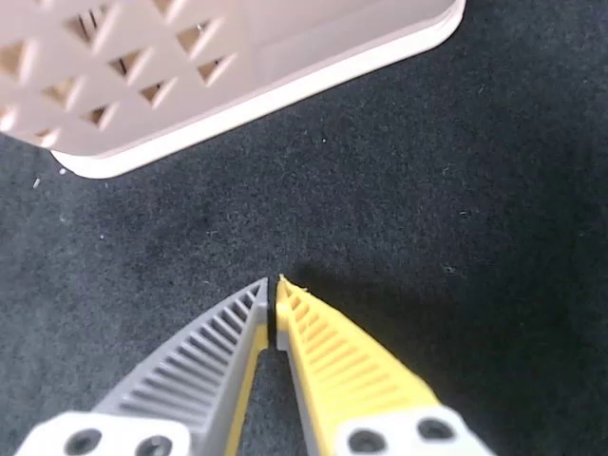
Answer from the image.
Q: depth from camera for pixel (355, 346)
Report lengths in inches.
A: 3.9
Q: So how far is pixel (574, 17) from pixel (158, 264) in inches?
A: 6.3
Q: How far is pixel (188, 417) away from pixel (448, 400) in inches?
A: 3.4
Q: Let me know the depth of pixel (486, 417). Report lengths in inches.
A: 5.3
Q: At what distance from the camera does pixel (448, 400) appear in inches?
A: 5.2
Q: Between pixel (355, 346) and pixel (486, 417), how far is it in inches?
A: 2.6
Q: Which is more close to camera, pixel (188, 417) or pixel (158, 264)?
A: pixel (188, 417)
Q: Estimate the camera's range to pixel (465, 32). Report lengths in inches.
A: 5.7
